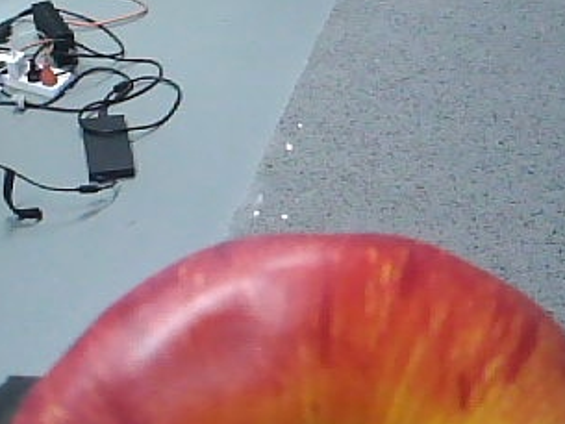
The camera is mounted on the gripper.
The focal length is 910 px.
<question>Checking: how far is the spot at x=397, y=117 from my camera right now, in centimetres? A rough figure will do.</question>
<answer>about 80 centimeters</answer>
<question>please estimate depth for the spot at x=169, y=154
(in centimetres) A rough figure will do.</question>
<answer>about 211 centimeters</answer>
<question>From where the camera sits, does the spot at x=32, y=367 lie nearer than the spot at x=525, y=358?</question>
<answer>no</answer>
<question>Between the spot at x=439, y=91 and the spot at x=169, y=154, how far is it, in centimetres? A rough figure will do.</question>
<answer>about 133 centimeters</answer>
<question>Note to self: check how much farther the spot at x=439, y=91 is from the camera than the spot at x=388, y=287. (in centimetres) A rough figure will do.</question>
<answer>about 74 centimeters</answer>
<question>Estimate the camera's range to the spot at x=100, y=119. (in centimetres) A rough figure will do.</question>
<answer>about 218 centimeters</answer>
